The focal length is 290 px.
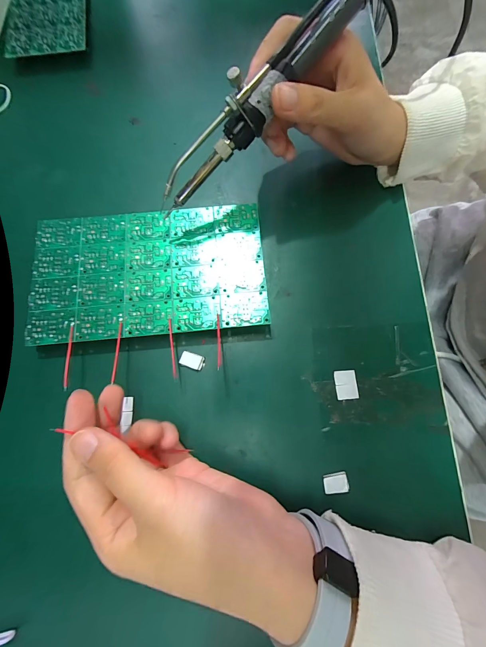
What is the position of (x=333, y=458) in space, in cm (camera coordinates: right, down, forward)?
(6.1, 9.1, 19.5)

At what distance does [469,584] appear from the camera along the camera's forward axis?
0.14 meters

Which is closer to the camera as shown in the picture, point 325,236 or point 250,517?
point 250,517

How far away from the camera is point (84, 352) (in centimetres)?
21.8

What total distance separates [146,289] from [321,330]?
135 mm

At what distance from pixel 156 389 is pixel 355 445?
14.4cm

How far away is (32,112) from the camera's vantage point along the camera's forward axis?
0.28 meters

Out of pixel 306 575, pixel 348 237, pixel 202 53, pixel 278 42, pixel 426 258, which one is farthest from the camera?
pixel 426 258

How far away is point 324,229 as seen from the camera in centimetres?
24.9

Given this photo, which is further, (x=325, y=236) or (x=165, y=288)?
(x=325, y=236)

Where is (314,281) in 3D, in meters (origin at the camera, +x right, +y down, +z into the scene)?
(0.057, -0.033, 0.231)

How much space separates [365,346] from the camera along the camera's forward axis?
21.7cm

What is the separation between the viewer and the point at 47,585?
0.630 feet

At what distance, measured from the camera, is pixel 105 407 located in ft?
0.55

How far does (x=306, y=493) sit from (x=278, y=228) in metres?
0.20

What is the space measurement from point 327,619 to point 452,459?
133mm

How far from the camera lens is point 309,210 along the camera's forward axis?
255mm

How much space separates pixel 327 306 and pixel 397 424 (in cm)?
9.6

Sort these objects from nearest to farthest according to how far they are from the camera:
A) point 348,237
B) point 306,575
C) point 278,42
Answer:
point 306,575 → point 278,42 → point 348,237

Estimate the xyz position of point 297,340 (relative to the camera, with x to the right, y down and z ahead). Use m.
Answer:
(0.041, 0.012, 0.219)

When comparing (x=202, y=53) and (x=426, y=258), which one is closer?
(x=202, y=53)

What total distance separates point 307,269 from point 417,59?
1.51 m

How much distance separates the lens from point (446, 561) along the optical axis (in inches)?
5.78
